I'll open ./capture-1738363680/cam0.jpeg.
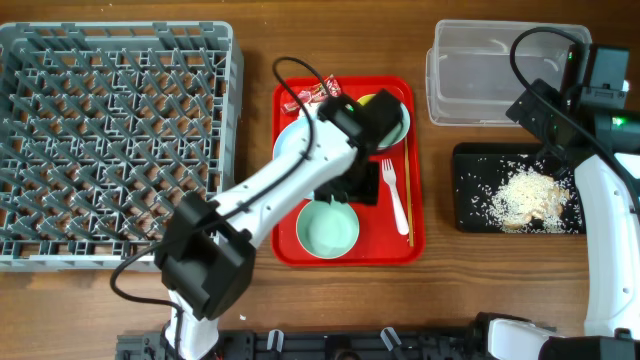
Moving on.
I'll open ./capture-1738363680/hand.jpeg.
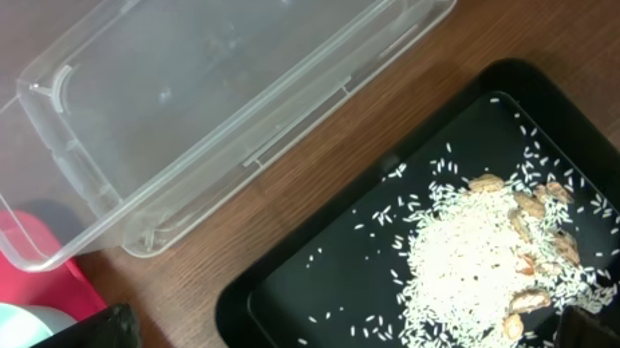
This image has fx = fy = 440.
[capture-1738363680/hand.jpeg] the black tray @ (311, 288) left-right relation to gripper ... left
